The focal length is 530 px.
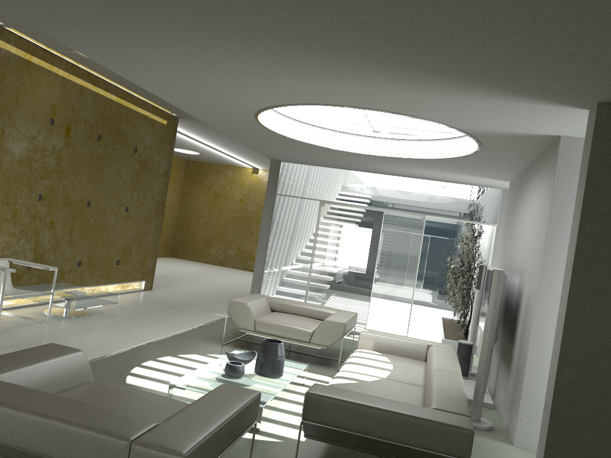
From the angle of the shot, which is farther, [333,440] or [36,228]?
[36,228]

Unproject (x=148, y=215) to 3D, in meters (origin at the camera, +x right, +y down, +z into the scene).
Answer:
(-2.83, -0.24, 9.52)

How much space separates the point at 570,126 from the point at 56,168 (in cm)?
617

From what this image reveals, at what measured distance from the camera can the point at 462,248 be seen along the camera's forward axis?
10844 mm

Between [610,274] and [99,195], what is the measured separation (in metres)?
6.95

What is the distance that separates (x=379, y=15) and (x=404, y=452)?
250 centimetres

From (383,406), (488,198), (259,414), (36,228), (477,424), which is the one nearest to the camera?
(383,406)

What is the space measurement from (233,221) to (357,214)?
8.78 metres

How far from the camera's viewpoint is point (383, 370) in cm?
472

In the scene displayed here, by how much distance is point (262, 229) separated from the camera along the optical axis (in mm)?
9328

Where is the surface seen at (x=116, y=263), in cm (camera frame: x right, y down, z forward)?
(-316, 58, 885)

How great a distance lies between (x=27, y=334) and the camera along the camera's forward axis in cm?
565

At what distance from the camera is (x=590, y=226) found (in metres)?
3.51

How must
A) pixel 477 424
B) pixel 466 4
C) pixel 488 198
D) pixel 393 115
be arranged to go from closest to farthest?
pixel 466 4
pixel 477 424
pixel 393 115
pixel 488 198

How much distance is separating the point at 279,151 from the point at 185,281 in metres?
5.18

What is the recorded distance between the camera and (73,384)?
126 inches

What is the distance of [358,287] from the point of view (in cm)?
885

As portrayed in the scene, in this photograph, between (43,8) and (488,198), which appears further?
(488,198)

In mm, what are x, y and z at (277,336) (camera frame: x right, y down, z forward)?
(-333, 1291, 6341)

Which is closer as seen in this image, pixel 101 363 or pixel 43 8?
pixel 43 8

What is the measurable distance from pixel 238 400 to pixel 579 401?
7.40 feet

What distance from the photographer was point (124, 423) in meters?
2.35

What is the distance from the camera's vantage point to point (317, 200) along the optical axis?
905 cm
